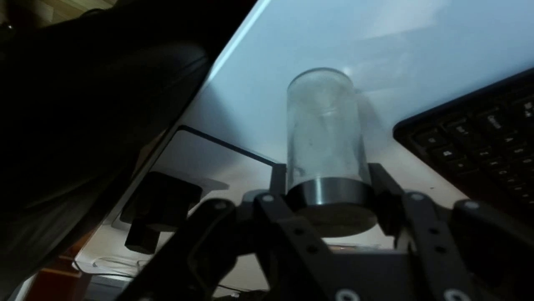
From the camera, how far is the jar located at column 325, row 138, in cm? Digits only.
15.6
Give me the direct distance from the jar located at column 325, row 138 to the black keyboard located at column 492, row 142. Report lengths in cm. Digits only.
14.0
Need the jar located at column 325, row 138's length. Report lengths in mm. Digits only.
101
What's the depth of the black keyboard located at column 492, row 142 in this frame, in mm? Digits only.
214
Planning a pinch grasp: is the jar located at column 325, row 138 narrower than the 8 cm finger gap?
Yes
